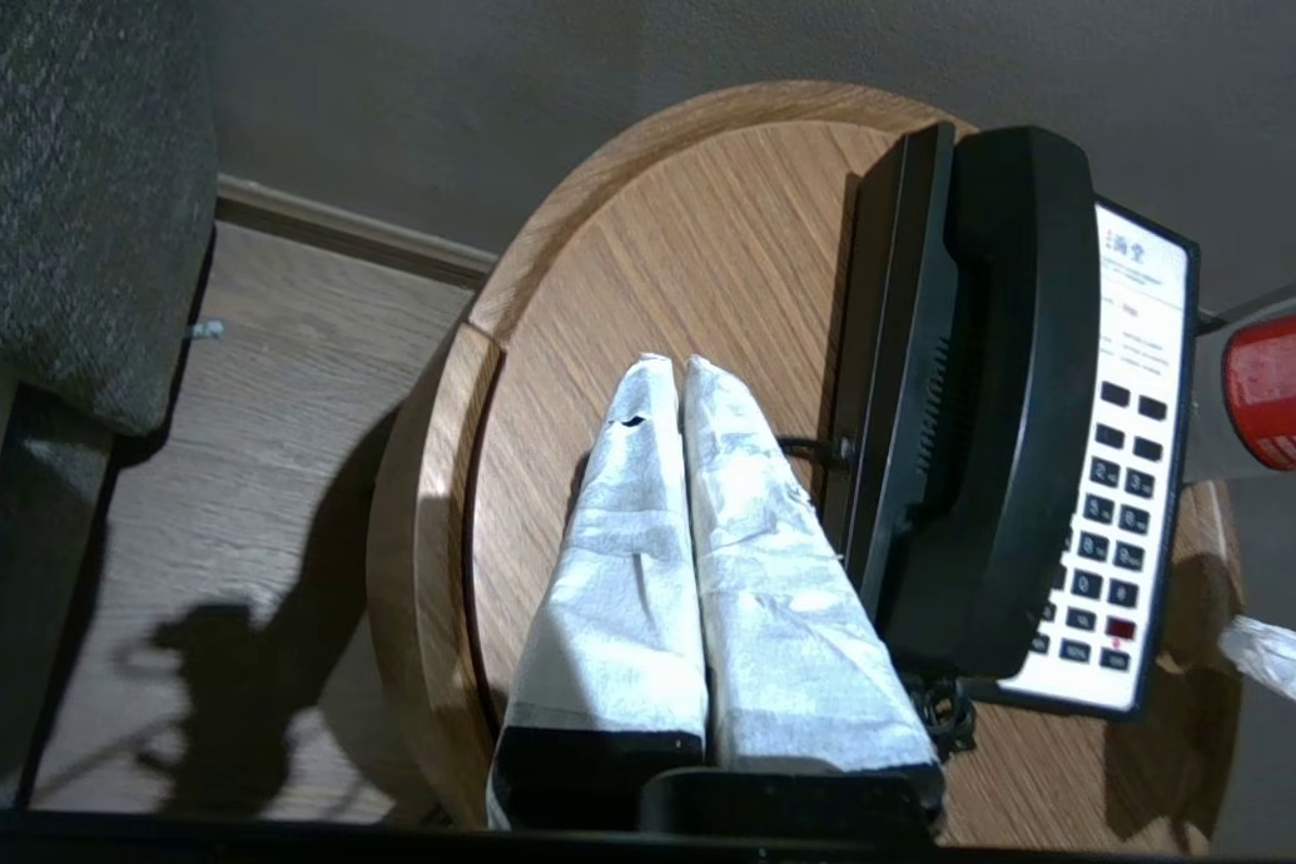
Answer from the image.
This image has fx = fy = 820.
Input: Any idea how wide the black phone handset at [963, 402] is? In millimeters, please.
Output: 88 mm.
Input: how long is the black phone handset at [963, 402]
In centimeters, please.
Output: 19 cm.
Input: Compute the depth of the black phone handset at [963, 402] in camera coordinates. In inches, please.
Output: 11 in.
